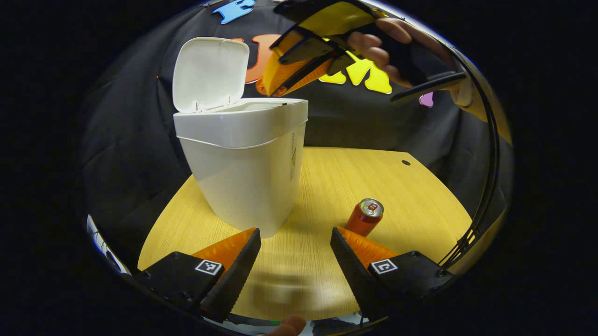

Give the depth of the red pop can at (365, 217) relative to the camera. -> 22.4 cm.
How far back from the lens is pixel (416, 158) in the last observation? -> Looks like 72.8 cm.
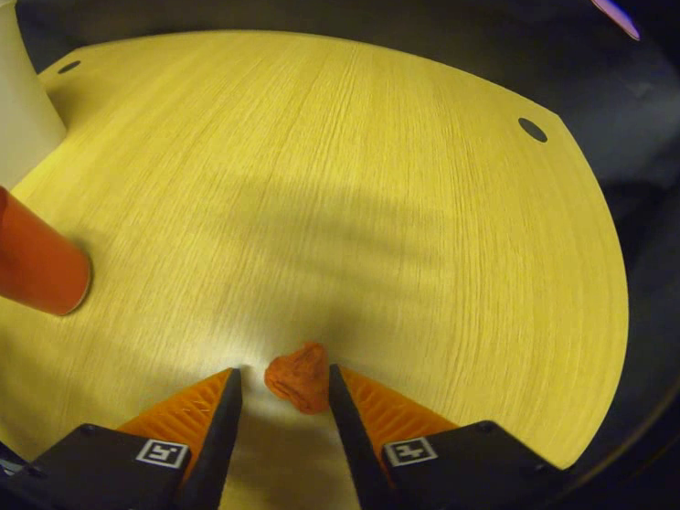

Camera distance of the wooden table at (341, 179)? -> 22.1 cm from the camera.
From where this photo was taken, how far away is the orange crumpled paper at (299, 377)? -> Approximately 14.6 cm.
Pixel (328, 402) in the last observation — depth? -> Depth: 14.1 cm.
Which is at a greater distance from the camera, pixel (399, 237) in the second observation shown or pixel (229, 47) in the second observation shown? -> The farther one is pixel (229, 47) in the second observation shown.
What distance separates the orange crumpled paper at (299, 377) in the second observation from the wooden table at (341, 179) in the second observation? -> Roughly 16.1 cm.
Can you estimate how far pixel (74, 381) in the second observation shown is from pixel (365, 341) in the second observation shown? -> My estimate is 20.9 cm.
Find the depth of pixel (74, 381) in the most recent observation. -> The camera is 12.3 cm from pixel (74, 381) in the most recent observation.
